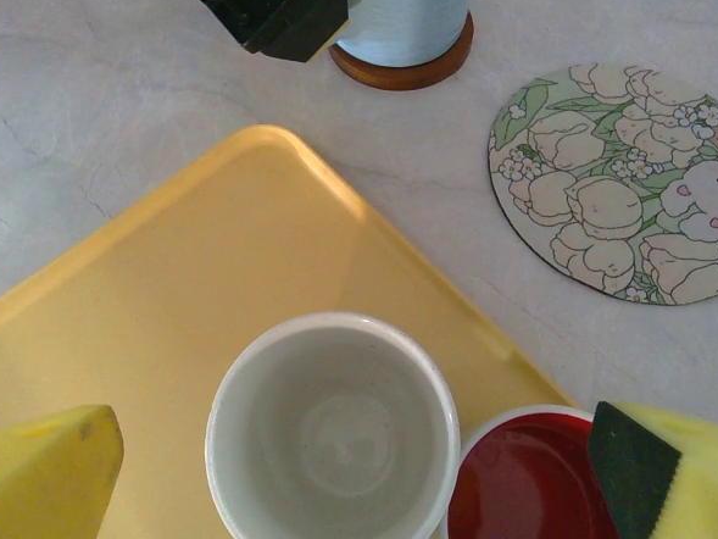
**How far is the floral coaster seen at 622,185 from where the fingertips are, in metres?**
0.283 metres

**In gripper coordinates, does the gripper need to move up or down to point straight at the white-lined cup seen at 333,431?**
down

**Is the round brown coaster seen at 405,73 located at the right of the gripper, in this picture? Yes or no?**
yes

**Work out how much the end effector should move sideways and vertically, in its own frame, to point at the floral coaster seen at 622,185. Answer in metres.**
right 0.173 metres, then down 0.026 metres

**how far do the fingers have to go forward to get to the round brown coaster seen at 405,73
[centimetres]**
29.0 centimetres

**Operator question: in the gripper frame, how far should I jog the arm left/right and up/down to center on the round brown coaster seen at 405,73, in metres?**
right 0.038 metres, then up 0.034 metres

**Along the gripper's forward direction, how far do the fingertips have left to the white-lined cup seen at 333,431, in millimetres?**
111 millimetres

